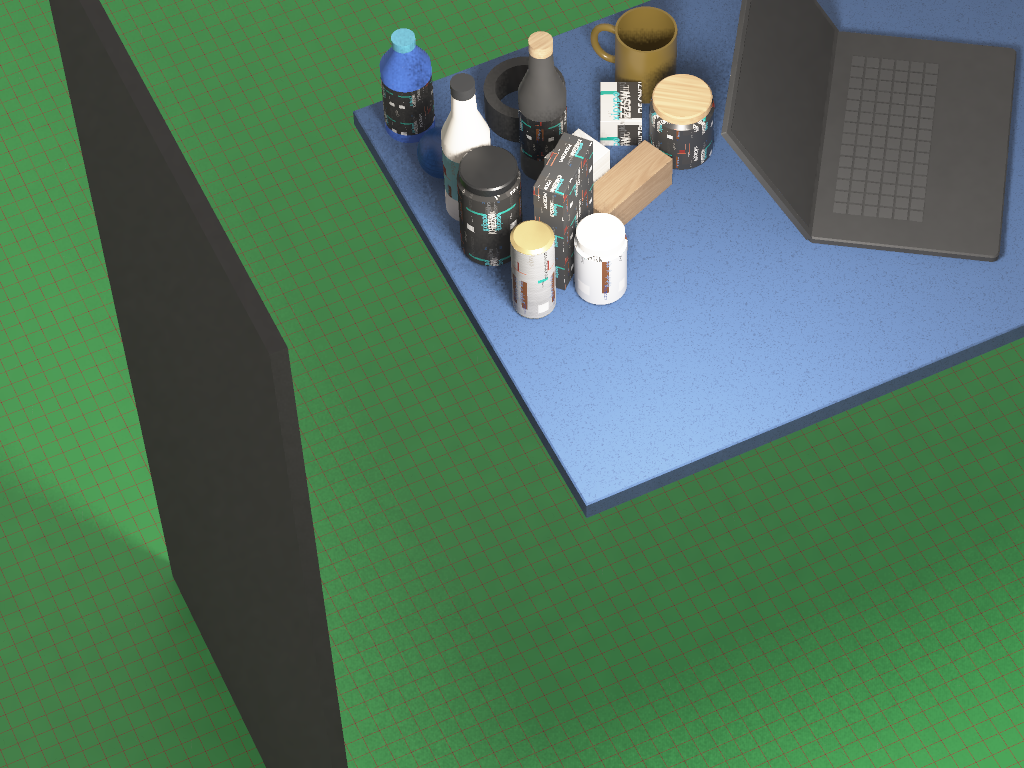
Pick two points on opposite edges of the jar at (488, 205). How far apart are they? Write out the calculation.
True size ~ 7.5 cm
Edge pixels: (459, 207), (521, 204)
Apparent size = sqrt((521 - 459)**2 + (207 - 204)**2) = 62 px
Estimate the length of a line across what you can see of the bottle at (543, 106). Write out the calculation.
True size ~ 5.9 cm
Edge pixels: (518, 106), (566, 106)
Apparent size = 566 - 518 = 48 px
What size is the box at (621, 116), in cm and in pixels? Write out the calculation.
True size ~ 8.0 cm
Edge pixels: (621, 82), (621, 145)
Apparent size = 145 - 82 = 63 px
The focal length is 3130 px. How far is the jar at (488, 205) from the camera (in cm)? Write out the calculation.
Depth = focal length * true size / apparent size = 3130 * 7.5 / 62 = 378.6 cm
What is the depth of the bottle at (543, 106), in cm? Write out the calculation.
Depth = focal length * true size / apparent size = 3130 * 5.9 / 48 = 384.7 cm
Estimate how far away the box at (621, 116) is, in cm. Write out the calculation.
Depth = focal length * true size / apparent size = 3130 * 8.0 / 63 = 397.5 cm
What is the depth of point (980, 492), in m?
4.720
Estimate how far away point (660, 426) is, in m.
3.729
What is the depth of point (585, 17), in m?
5.309
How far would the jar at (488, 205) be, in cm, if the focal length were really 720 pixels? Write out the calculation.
Depth = focal length * true size / apparent size = 720 * 7.5 / 62 = 87.1 cm
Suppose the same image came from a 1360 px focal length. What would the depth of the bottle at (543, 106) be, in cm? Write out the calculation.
Depth = focal length * true size / apparent size = 1360 * 5.9 / 48 = 167.2 cm
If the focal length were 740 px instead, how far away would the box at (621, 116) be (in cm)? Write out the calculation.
Depth = focal length * true size / apparent size = 740 * 8.0 / 63 = 94.0 cm
